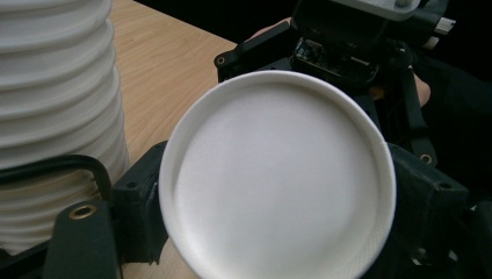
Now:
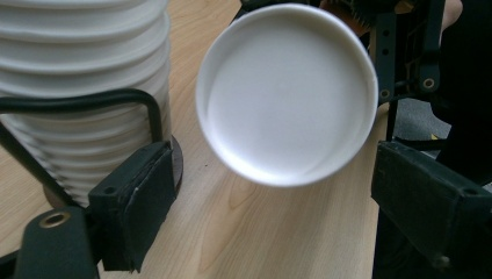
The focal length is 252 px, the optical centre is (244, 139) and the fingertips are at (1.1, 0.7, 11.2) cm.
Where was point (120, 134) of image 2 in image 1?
[60, 198]
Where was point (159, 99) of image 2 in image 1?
[110, 159]
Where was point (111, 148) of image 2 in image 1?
[49, 213]
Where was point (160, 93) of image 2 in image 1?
[110, 152]
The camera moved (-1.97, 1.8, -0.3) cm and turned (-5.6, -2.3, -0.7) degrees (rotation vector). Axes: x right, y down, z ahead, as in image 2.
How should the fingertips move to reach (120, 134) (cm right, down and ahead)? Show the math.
In image 1: (60, 198)
Lens distortion: small
With the camera's turn undone = (60, 198) rotated by (5.6, 2.3, 0.7) degrees = (77, 169)
Disparity in x = 77 - 120 = -43 px
Pixels from centre = 77 - 244 = -167 px
Depth = (focal length * move right - pixels from centre * move ahead) / disparity = (252 * (-1.97) - (-167) * (-0.3)) / (-43) = (-496.44 - 50.1) / (-43) = -546.54 / (-43) = 12.7 cm
Right of the camera = (x - centre x) * depth / focal length = (120 - 244) * 12.7 / 252 = -6.2 cm
Down from the camera = (y - centre y) * depth / focal length = (134 - 139) * 12.7 / 252 = -0.3 cm
From the fingertips = (right, down, depth) - fingertips = (-6.2, -0.3, 12.7) - (1.1, 0.7, 11.2) = (-7.3, -1.0, 1.5) cm
Between the fingers? no
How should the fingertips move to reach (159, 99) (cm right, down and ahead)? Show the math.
In image 1: (110, 159)
Lens distortion: small
With the camera's turn undone = (110, 159) rotated by (5.6, 2.3, 0.7) degrees = (123, 133)
Disparity in x = 123 - 159 = -36 px
Pixels from centre = 123 - 244 = -121 px
Depth = (focal length * move right - pixels from centre * move ahead) / disparity = (252 * (-1.97) - (-121) * (-0.3)) / (-36) = (-496.44 - 36.3) / (-36) = -532.74 / (-36) = 14.8 cm
Right of the camera = (x - centre x) * depth / focal length = (159 - 244) * 14.8 / 252 = -5.0 cm
Down from the camera = (y - centre y) * depth / focal length = (99 - 139) * 14.8 / 252 = -2.3 cm
From the fingertips = (right, down, depth) - fingertips = (-5.0, -2.3, 14.8) - (1.1, 0.7, 11.2) = (-6.1, -3.0, 3.6) cm
Between the fingers? no
